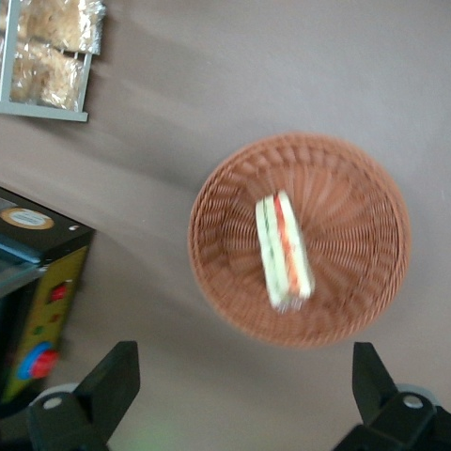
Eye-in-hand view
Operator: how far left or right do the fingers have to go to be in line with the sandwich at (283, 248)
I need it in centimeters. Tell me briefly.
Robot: About 2.3 cm to the right, I think.
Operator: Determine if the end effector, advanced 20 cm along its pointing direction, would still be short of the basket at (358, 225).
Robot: Yes.
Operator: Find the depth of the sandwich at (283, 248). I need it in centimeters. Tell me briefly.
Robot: 44.8 cm, roughly.
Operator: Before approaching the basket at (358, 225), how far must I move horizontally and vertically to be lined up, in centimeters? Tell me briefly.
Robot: Roughly 12.9 cm to the right and 0.1 cm up.
